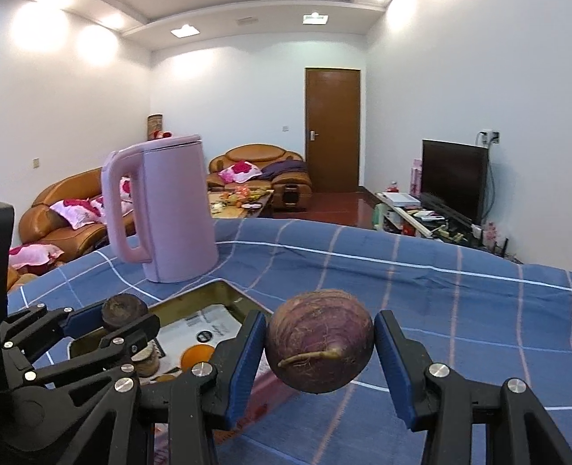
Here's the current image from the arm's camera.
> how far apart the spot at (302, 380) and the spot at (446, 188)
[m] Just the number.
1.85
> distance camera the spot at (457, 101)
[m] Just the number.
1.53
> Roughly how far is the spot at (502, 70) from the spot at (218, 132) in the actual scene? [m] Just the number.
3.88
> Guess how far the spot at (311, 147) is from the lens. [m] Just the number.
4.17
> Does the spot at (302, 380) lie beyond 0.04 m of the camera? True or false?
True
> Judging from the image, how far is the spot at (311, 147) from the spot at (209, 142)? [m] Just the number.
1.62
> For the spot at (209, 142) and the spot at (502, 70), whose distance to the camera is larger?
spot at (209, 142)
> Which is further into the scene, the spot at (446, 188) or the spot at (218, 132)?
spot at (218, 132)
